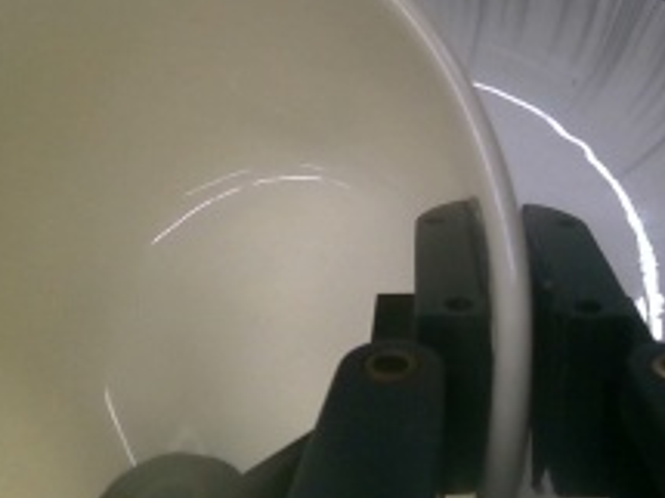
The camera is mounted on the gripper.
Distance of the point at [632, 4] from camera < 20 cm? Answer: yes
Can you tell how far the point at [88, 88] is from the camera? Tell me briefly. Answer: 11.7 cm, roughly.
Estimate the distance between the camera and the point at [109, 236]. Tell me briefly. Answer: 14.4 cm.
